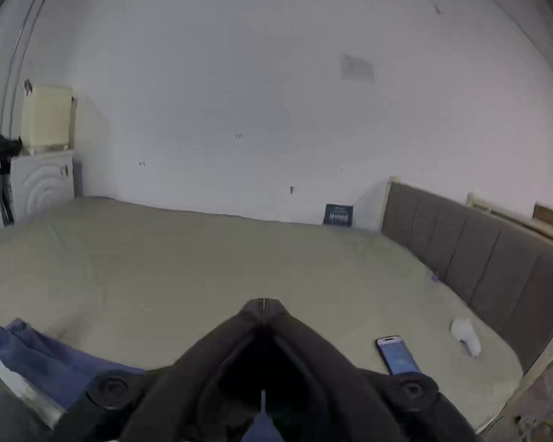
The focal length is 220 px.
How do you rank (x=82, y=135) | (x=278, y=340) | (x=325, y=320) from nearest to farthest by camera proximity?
(x=278, y=340)
(x=325, y=320)
(x=82, y=135)

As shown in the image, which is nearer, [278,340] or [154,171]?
[278,340]

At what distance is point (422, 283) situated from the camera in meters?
0.642

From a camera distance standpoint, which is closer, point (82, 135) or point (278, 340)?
point (278, 340)

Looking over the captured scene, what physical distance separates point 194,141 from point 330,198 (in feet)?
2.933

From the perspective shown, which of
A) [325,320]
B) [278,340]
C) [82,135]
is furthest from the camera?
[82,135]

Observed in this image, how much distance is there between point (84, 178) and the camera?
4.020 feet

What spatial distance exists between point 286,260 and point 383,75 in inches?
49.70

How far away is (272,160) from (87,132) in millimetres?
1441

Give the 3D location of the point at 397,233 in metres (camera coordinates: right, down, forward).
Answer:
(0.637, 0.072, 1.038)

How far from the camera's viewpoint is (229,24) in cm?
95.1

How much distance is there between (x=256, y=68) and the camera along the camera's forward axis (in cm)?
105.6

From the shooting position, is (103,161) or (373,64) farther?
(103,161)

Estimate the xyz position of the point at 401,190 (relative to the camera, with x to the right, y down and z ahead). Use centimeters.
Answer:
(68.3, -15.6, 105.5)

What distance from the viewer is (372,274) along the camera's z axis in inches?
28.60

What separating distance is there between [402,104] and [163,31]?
167.3 centimetres

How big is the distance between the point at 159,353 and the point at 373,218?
4.415 feet

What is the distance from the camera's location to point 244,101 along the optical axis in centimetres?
111.7

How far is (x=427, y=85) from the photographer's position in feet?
3.470

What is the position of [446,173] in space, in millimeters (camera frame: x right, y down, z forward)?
(1243, -317, 1242)

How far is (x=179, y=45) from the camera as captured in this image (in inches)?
38.60

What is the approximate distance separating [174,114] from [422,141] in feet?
5.325

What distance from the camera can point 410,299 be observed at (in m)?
0.575
